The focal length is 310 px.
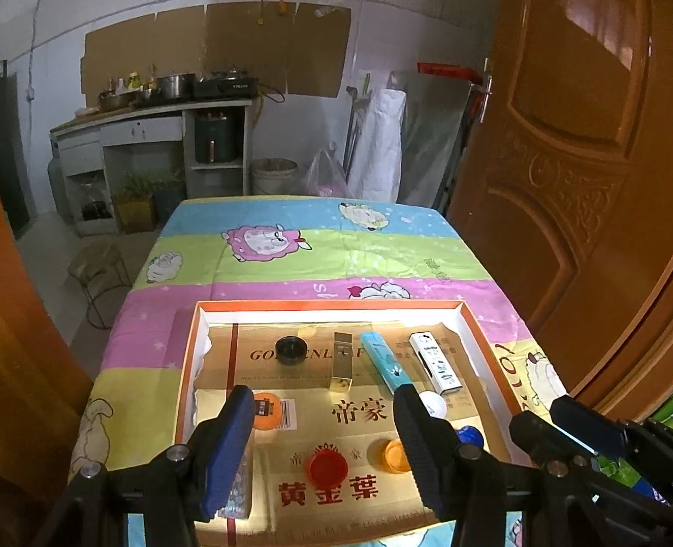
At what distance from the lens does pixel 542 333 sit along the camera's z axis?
2.060 feet

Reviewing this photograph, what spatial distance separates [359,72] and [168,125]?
1211mm

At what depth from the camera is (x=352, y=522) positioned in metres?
0.173

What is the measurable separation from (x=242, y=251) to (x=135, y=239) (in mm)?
1470

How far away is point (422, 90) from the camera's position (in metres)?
1.570

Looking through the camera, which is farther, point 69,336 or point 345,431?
point 69,336

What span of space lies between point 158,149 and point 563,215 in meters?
1.957

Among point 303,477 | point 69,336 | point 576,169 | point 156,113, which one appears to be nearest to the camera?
point 303,477

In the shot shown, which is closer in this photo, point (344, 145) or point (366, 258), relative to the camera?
point (366, 258)

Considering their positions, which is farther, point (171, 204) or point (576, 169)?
point (171, 204)

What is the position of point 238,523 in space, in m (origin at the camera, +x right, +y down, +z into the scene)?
(-0.069, 0.175, 0.160)

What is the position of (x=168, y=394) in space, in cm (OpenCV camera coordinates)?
(-15.0, 10.5, 23.5)

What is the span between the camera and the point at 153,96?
121.1cm

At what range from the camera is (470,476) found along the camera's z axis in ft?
0.203

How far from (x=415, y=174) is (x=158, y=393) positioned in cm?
158.3

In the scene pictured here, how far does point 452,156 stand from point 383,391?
45.02 inches

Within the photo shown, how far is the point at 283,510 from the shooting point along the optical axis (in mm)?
175

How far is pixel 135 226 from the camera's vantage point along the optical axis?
5.121ft

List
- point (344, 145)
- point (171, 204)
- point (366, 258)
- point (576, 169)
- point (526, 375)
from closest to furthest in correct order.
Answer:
point (526, 375)
point (366, 258)
point (576, 169)
point (171, 204)
point (344, 145)

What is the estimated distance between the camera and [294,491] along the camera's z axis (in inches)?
7.40

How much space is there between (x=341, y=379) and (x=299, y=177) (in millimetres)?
1611

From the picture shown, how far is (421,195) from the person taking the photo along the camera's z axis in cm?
150.4

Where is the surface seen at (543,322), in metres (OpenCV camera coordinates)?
(0.502, 0.102, 0.630)
